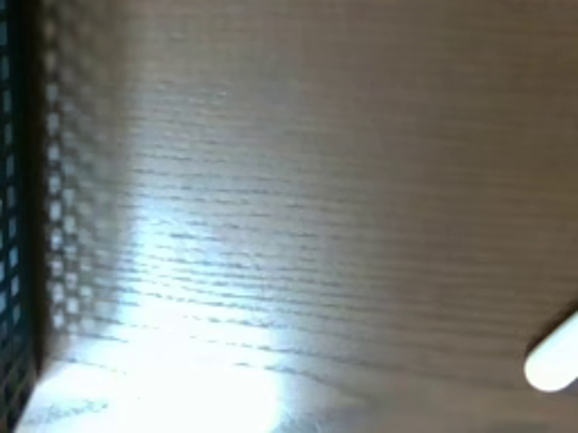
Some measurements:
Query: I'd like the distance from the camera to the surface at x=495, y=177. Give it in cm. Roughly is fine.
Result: 29
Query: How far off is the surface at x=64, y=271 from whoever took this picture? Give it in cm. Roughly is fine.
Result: 31
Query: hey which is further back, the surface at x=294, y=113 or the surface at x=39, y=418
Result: surface at x=39, y=418
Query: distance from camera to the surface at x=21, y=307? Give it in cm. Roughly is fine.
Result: 30
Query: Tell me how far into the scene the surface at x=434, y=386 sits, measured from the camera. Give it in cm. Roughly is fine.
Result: 32
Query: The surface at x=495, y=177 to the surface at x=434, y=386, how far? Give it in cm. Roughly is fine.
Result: 10
